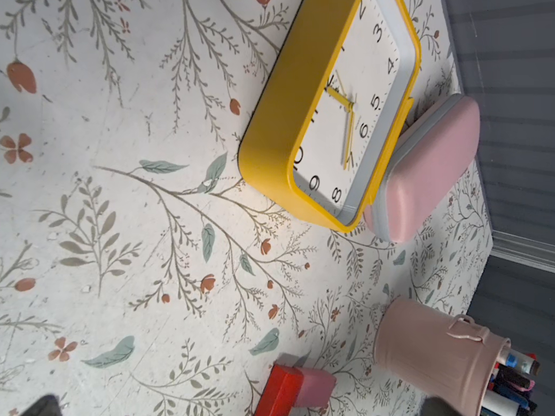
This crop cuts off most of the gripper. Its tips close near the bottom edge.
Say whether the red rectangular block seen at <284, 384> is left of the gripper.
No.
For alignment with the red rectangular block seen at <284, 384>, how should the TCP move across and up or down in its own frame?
Right: 0.033 m, down: 0.159 m.
